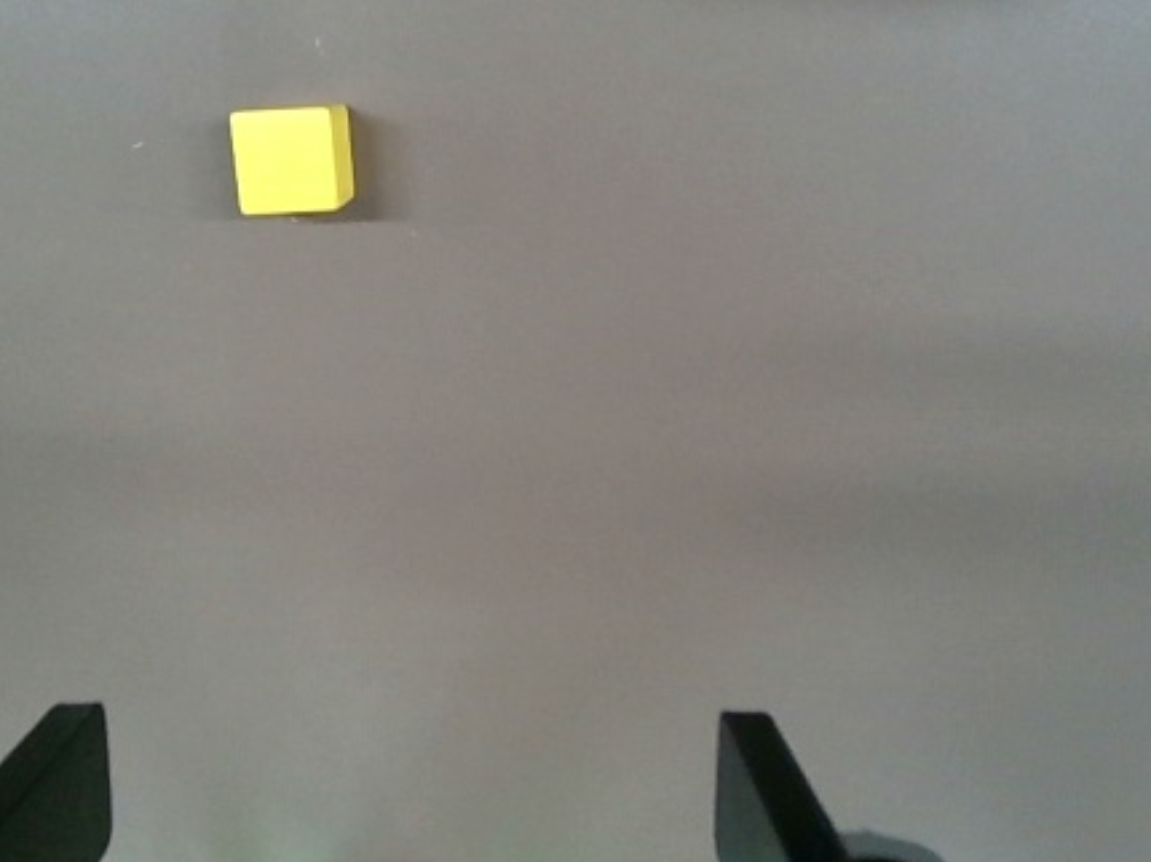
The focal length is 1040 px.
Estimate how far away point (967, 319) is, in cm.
55.4
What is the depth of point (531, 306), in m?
0.566
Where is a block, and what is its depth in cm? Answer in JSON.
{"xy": [298, 148], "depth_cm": 50.2}
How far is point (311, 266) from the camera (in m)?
0.566
